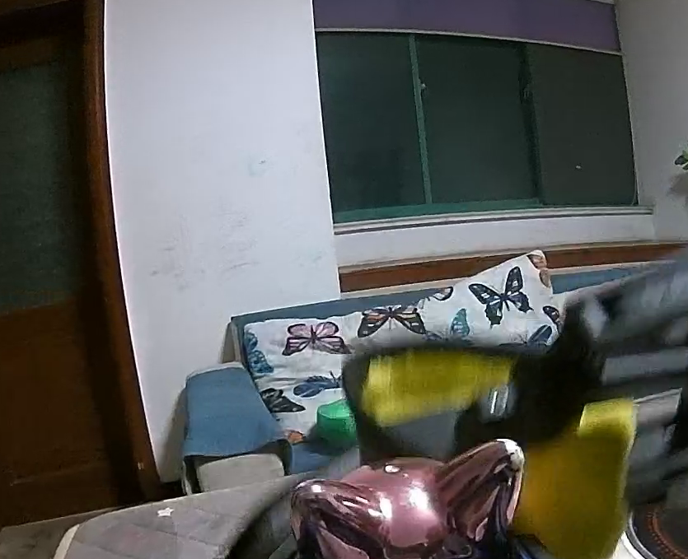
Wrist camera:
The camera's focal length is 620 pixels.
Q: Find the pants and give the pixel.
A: Not visible.
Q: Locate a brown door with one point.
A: x=15, y=247
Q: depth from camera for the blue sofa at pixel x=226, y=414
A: 1.55 m.
